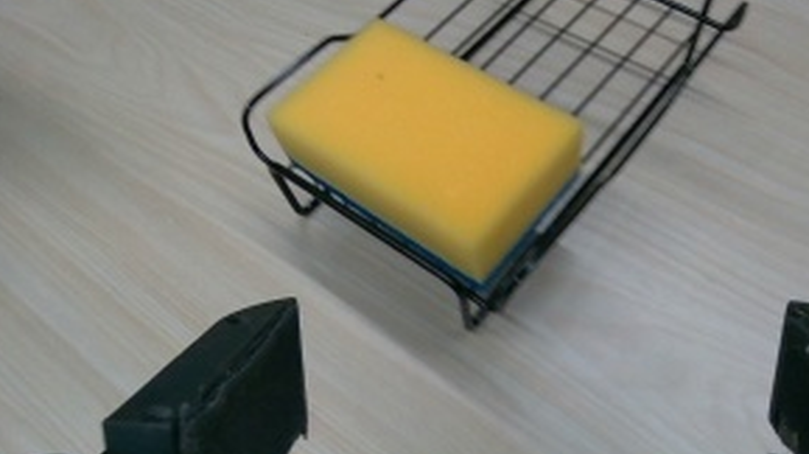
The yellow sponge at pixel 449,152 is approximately 0.072 m in width.
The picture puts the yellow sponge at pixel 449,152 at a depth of 0.231 m.
